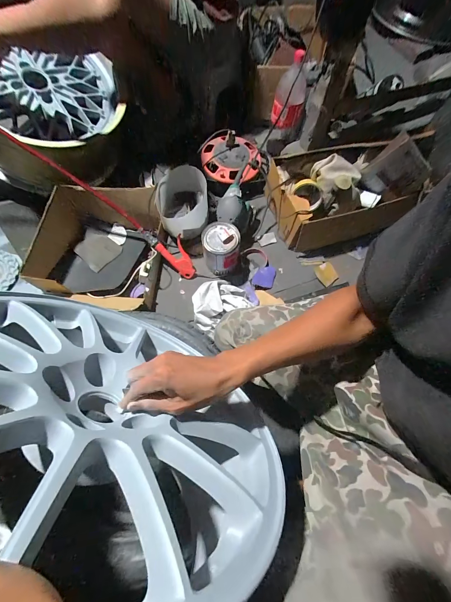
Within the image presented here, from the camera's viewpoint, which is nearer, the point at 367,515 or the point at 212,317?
the point at 367,515

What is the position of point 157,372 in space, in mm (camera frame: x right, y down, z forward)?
(-84, 88, 324)

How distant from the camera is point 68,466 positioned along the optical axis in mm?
221

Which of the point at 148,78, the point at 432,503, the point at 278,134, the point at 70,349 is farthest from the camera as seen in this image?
the point at 278,134

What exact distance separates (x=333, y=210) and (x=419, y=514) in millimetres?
685

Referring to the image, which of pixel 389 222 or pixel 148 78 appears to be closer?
pixel 148 78

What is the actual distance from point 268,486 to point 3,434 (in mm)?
275

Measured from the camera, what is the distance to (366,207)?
76.3cm

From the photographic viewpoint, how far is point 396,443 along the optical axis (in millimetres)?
354

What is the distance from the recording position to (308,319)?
1.226 feet

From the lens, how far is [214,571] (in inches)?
8.85

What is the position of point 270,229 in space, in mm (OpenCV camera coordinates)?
(155, -245, 908)

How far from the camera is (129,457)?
0.25 metres

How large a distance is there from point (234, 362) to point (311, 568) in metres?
0.22

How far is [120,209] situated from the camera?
789 mm

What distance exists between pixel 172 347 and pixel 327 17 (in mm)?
761

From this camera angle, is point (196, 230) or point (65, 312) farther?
point (196, 230)

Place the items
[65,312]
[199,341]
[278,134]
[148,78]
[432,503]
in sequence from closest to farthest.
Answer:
1. [432,503]
2. [65,312]
3. [199,341]
4. [148,78]
5. [278,134]

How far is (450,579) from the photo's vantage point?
0.24 metres

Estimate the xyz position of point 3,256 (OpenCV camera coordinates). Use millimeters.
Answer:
(-697, -139, 819)

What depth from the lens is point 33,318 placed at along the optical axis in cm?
39.3

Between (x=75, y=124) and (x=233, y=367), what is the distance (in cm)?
85.7

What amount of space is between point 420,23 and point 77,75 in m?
1.30
